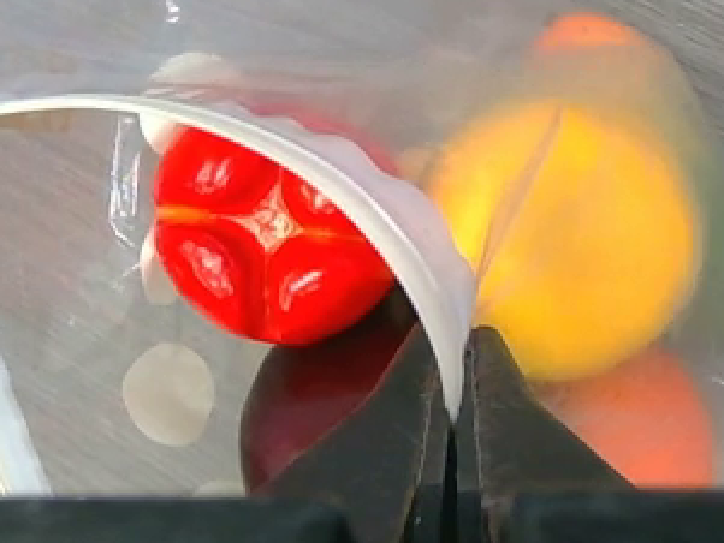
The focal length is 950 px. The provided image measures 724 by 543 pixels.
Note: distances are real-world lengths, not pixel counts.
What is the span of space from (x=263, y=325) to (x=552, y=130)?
0.085 metres

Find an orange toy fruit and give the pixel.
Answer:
(645,424)

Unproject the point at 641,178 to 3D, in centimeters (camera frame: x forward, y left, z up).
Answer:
(22.6, -6.9, 2.3)

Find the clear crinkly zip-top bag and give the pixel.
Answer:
[25, 291]

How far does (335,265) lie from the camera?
225 millimetres

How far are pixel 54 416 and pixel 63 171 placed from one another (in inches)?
3.77

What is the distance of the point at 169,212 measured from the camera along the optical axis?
233 mm

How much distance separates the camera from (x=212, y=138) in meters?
0.228

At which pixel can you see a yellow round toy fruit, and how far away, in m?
[578,231], 0.223 m

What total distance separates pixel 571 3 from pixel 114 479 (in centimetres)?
24.9

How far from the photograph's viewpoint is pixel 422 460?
0.301ft

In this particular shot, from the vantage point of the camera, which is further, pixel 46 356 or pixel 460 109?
pixel 46 356

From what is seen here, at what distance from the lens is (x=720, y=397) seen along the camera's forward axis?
0.322 metres

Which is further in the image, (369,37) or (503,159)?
(369,37)

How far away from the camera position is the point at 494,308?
0.725 ft

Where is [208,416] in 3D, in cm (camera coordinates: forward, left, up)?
(36.4, 5.6, -5.4)

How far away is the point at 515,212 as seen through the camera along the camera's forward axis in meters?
0.223

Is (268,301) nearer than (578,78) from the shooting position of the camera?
Yes

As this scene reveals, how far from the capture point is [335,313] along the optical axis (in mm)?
231

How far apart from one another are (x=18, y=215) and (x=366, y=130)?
0.149 metres

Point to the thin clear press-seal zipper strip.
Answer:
(73, 104)

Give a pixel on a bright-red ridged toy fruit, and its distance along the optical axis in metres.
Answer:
(270,231), 0.228 metres
